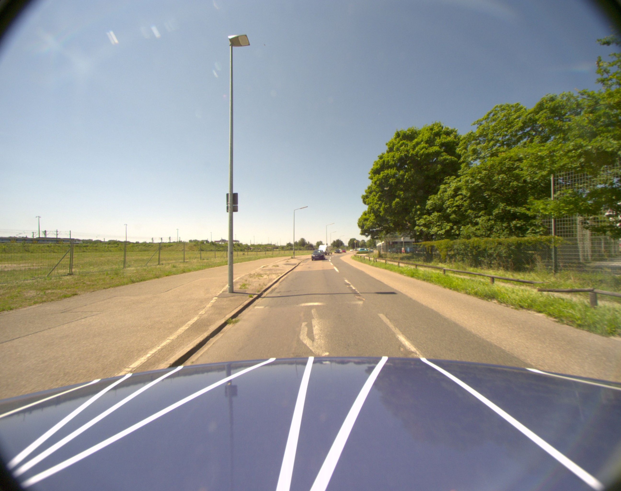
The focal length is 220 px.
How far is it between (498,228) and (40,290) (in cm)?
2246

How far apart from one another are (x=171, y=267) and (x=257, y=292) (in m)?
11.5

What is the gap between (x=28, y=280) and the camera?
36.3 ft

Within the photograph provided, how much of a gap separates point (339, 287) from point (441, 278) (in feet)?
13.7

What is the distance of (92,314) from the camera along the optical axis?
5376 mm

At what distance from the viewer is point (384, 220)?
24746 millimetres

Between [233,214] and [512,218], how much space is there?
16.5m

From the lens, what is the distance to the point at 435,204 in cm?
1798

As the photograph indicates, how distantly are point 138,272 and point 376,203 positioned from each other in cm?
2219

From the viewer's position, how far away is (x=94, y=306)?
20.0ft

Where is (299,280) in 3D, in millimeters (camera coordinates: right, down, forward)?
(-637, 1729, 11633)

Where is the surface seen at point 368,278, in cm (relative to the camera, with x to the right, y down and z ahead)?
(292, 154, 1118)

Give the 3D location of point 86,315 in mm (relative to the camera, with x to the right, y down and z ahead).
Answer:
(-5493, 1645, 5323)

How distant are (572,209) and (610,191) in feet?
3.30

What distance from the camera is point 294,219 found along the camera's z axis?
3731 cm

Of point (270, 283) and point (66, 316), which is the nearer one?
point (66, 316)

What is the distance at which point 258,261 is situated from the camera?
26512mm

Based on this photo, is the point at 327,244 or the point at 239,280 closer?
the point at 239,280

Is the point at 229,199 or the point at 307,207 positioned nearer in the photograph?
the point at 229,199

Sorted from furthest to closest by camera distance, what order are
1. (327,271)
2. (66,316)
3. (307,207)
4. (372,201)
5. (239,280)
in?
1. (307,207)
2. (372,201)
3. (327,271)
4. (239,280)
5. (66,316)

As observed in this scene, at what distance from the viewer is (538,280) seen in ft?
26.0

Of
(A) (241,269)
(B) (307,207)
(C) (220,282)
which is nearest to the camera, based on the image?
(C) (220,282)

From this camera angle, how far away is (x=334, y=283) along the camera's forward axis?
10.0 meters
